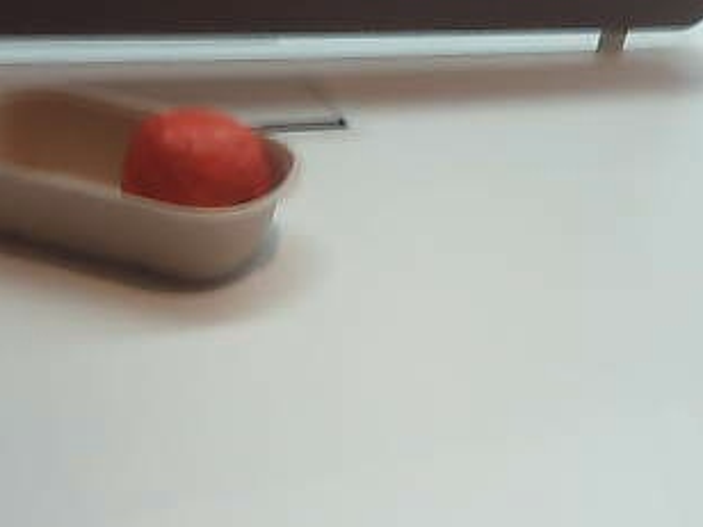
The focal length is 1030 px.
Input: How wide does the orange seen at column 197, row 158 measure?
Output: ~7.2 cm.
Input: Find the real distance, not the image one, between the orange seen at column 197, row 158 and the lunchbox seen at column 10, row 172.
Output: ~8.8 cm.
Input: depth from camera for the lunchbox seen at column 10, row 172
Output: ~49.1 cm.
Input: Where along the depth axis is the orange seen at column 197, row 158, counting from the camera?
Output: ~49.6 cm.
